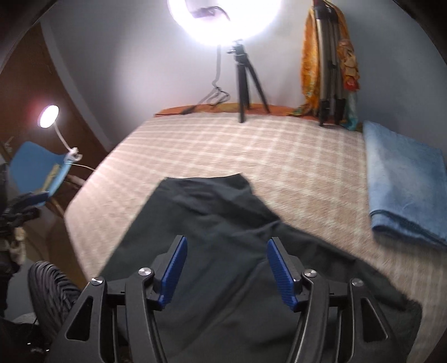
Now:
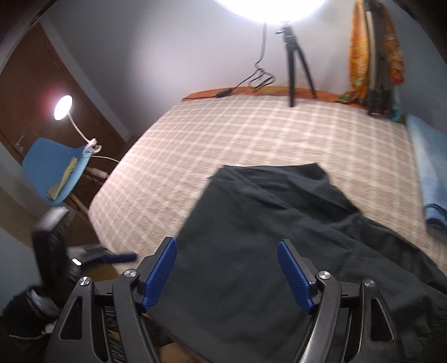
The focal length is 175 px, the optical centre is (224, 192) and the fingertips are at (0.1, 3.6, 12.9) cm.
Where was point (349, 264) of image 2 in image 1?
[261, 270]
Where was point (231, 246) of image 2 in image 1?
[161, 246]
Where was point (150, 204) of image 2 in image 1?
[110, 209]
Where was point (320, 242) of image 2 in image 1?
[234, 246]
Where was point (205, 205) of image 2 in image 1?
[146, 210]
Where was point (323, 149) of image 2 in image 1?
[258, 161]
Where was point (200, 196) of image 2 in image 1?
[144, 203]
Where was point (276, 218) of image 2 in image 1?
[198, 223]
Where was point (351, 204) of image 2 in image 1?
[271, 212]
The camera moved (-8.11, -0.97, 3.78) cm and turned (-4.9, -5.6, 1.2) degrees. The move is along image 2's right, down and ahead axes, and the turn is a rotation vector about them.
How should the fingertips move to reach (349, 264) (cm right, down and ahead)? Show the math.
Same point in image 1: (261, 270)
Lens distortion: too large to triangulate
Estimated depth ~ 14.8 cm
Right of the camera ~ 14.3 cm
Down from the camera ~ 8.2 cm
From the fingertips = (right, down, depth) - fingertips = (14.3, 8.2, 14.8) - (0.1, 3.6, 12.9) = (14.2, 4.6, 1.9) cm
Would the fingertips close on that exact spot? no
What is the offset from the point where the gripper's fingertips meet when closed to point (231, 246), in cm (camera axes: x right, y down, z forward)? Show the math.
Same point in image 1: (161, 246)
Lens distortion: too large to triangulate
Estimated depth ~ 22.7 cm
Right of the camera ~ 0.9 cm
Down from the camera ~ 7.3 cm
From the fingertips = (right, down, depth) - fingertips = (0.9, 7.3, 22.7) - (0.1, 3.6, 12.9) = (0.8, 3.7, 9.8) cm
Would the fingertips close on that exact spot? no
